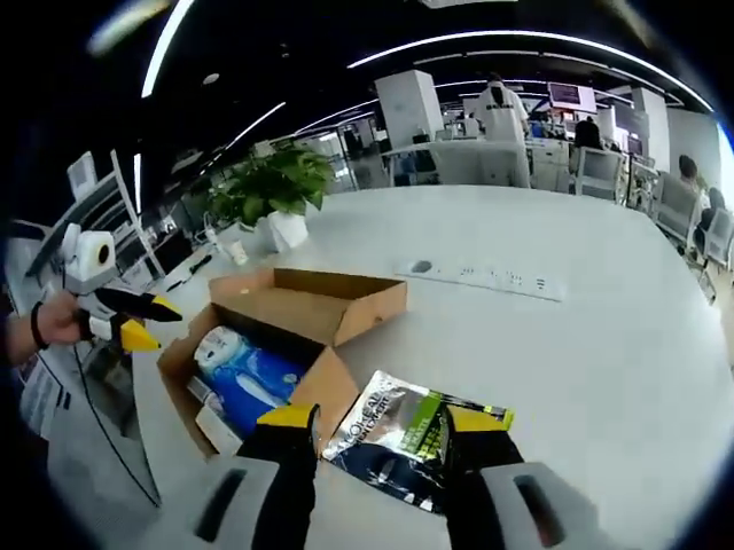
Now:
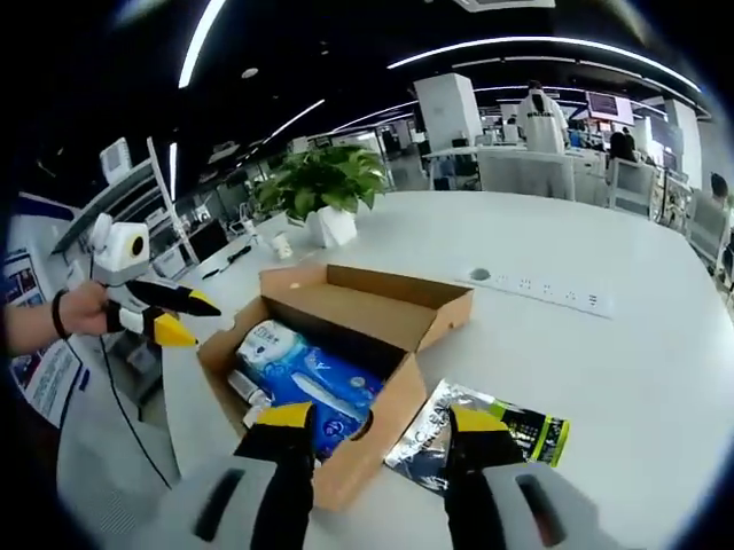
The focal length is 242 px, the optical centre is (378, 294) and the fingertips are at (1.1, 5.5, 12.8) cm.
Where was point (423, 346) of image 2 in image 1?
[343, 339]
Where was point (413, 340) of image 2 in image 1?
[329, 334]
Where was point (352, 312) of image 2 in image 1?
[287, 312]
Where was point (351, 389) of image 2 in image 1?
[284, 385]
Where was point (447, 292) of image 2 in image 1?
[378, 286]
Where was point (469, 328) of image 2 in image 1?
[405, 320]
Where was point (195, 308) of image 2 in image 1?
[158, 314]
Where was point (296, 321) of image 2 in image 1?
[242, 325]
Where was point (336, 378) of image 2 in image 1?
[272, 376]
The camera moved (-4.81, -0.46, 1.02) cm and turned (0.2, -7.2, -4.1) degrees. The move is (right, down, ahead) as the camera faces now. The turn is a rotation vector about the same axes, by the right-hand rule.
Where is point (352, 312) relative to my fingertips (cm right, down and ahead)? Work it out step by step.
In image 1: (287, 312)
Lens distortion: too large to triangulate
Depth ≈ 30.6 cm
Right of the camera = (x - centre x) × depth / focal length = (352 - 378) × 30.6 / 242 = -3.3 cm
Down from the camera = (y - centre y) × depth / focal length = (312 - 294) × 30.6 / 242 = 2.3 cm
From the fingertips = (right, down, depth) - fingertips = (-3.3, 2.3, 30.6) - (1.1, 5.5, 12.8) = (-4.4, -3.2, 17.8) cm
Would the fingertips close on that exact spot? no
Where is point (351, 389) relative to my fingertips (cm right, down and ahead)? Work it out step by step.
In image 1: (284, 385)
Lens distortion: too large to triangulate
Depth ≈ 22.2 cm
Right of the camera ≈ -2.6 cm
Down from the camera ≈ 9.2 cm
From the fingertips = (right, down, depth) - fingertips = (-2.6, 9.2, 22.2) - (1.1, 5.5, 12.8) = (-3.7, 3.7, 9.4) cm
Would the fingertips close on that exact spot? no
